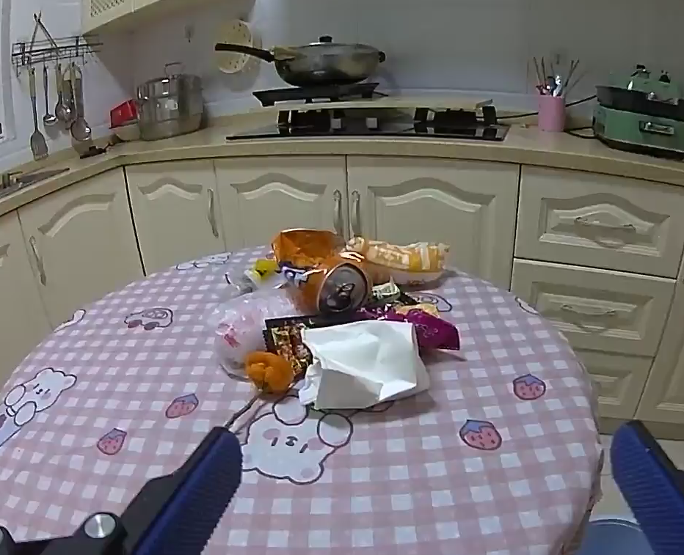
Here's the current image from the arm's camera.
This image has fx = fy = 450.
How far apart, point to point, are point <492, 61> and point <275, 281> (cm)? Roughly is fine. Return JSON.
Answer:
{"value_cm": 123}
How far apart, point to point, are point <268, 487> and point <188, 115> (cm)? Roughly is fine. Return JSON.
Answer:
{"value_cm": 168}
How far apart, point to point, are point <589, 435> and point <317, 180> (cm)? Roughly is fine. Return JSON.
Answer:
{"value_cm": 94}
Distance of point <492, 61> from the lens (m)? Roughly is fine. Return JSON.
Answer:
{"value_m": 1.30}
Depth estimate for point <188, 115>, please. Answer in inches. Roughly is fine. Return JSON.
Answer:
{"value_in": 65}
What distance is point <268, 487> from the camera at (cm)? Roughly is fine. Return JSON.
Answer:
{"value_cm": 26}
